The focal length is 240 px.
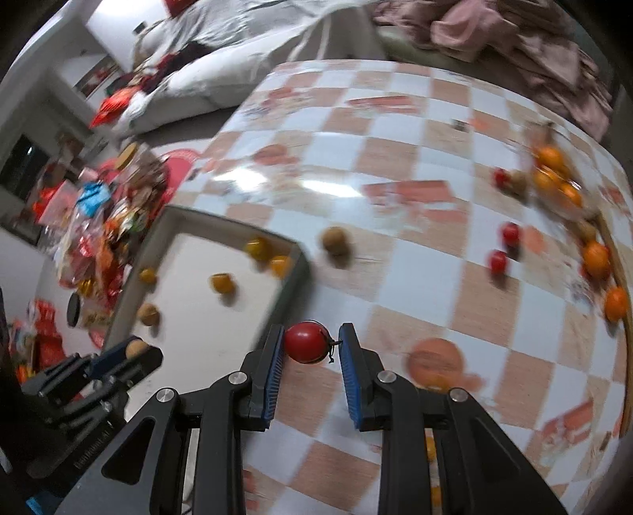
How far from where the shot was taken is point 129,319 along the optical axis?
0.261m

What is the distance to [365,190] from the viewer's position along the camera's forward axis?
236 mm

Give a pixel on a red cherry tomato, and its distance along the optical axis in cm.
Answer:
(306, 342), 11.5 cm

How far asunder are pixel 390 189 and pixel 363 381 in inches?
7.99

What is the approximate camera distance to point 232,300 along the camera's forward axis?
232mm

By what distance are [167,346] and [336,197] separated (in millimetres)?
249

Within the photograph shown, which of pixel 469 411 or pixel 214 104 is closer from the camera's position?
pixel 469 411

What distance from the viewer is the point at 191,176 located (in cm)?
33.2

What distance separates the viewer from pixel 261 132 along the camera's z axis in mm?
320

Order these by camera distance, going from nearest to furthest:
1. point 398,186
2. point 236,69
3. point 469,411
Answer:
1. point 469,411
2. point 398,186
3. point 236,69

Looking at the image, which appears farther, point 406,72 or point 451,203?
point 406,72

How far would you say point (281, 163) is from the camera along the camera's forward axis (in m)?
0.282

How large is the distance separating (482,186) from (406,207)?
0.097 meters

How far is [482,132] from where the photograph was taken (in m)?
0.221

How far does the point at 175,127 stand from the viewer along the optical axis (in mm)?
1557

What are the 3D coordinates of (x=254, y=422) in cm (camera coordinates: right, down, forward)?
(-1.8, 4.9, 6.7)

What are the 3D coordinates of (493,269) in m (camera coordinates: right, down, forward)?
(0.156, -0.001, 0.165)

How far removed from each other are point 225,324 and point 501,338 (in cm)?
25.5
